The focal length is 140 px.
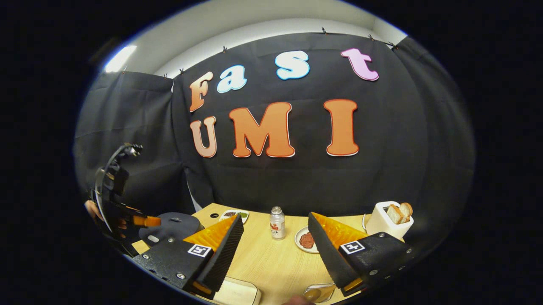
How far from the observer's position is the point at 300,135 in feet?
2.115

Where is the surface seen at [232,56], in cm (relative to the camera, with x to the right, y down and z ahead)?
(-28.0, -77.7, 66.9)

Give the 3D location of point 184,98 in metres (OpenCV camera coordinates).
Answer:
(-0.730, -0.534, 0.859)

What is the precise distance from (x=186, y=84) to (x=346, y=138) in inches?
49.46

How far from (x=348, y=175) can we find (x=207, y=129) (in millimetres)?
896

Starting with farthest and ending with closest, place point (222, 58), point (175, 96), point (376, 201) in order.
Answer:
point (175, 96) > point (222, 58) > point (376, 201)

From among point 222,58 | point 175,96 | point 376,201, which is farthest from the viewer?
point 175,96

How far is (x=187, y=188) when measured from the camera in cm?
103.3

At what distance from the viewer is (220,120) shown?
2.542 feet

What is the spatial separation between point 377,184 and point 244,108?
87.5 cm

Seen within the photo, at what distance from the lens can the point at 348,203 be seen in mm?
613

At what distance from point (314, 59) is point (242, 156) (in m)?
0.761

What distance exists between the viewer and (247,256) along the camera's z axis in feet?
1.220

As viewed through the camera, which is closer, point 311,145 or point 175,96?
point 311,145

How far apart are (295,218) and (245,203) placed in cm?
35.1

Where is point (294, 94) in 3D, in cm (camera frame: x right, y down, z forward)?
(11.0, -34.5, 61.4)

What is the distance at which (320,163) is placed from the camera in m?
0.637

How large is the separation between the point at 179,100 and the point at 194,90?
0.206m

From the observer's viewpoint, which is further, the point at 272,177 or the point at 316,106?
the point at 272,177

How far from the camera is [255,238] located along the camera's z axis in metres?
0.491

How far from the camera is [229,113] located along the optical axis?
0.744 metres

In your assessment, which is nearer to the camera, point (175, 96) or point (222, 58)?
point (222, 58)

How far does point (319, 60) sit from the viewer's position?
530 millimetres
